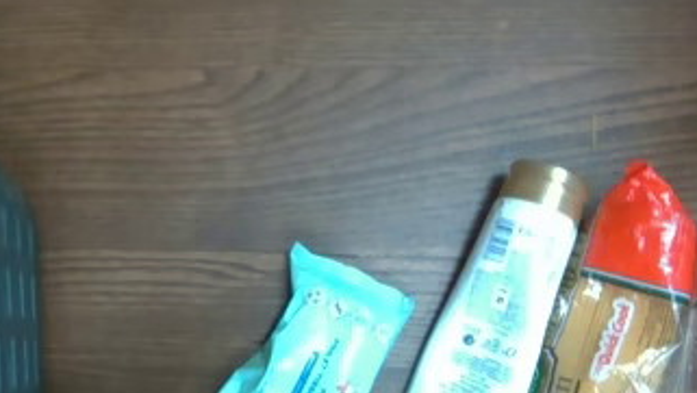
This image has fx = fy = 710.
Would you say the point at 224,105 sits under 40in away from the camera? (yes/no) yes
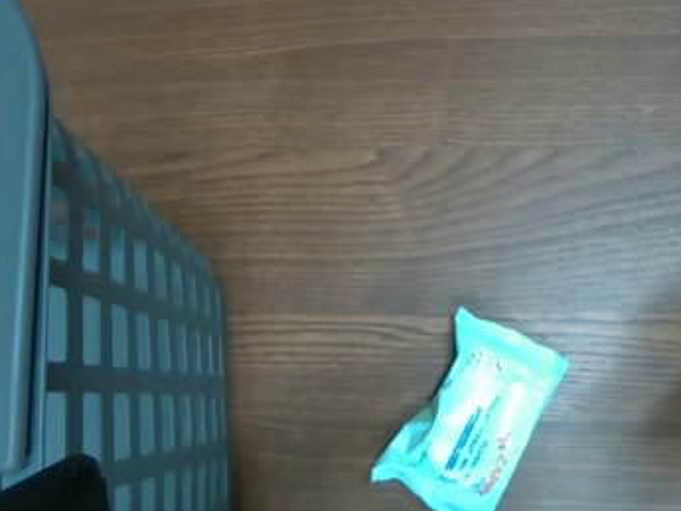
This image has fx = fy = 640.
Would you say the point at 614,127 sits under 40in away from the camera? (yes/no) yes
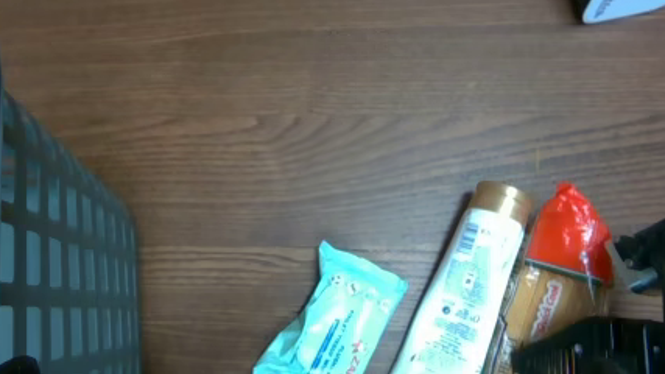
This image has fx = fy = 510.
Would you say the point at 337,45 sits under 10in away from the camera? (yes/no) no
